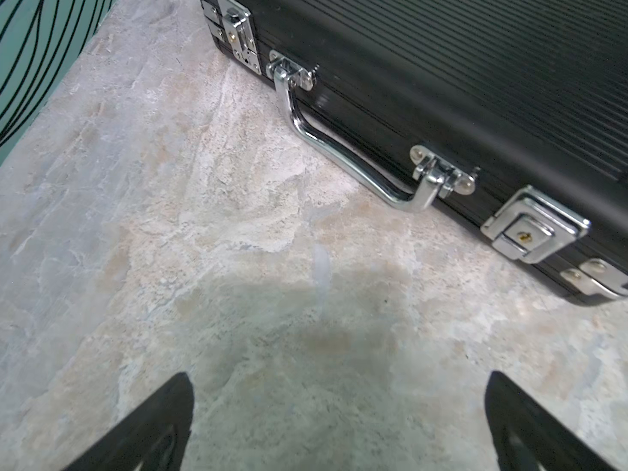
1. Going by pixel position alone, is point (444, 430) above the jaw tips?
no
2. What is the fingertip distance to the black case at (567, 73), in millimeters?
178 mm
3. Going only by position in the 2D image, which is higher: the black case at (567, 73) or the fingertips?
the black case at (567, 73)
